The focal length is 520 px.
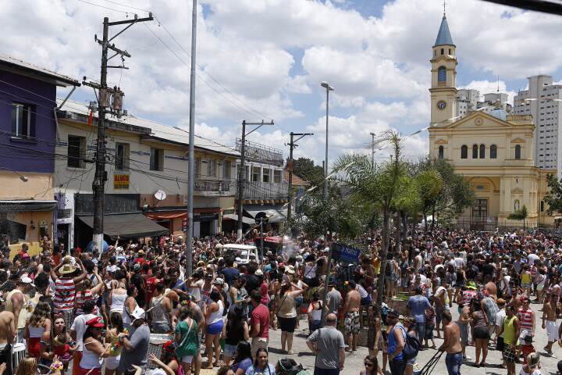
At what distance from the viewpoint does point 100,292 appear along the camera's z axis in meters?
9.52

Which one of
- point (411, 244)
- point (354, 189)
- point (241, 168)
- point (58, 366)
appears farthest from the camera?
point (241, 168)

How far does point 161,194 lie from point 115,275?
58.3 ft

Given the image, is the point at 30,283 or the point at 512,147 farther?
the point at 512,147

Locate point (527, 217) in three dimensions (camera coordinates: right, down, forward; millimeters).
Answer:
(27578, 3365, 58094)

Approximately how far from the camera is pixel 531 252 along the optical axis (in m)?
22.2

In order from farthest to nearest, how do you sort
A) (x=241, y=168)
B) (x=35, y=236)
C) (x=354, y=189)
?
(x=241, y=168)
(x=35, y=236)
(x=354, y=189)

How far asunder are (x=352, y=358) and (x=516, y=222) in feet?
173

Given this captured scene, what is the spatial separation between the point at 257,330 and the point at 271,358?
1.70 metres

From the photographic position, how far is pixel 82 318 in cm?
703

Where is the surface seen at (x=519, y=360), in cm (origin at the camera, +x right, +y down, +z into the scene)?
(457, 331, 994)

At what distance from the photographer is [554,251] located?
22.8m

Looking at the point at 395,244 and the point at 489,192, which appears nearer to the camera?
the point at 395,244

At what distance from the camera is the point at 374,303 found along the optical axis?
1217 centimetres

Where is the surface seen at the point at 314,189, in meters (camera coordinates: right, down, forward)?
(0.90, 0.05, 14.06)

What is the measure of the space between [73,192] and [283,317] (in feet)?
46.9

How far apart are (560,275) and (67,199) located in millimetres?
17859

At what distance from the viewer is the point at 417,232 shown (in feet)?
117

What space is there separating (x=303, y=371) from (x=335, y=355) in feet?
5.12

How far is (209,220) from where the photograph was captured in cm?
3338

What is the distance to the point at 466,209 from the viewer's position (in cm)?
6109

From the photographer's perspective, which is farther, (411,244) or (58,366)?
(411,244)

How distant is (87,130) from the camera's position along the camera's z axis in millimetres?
21828
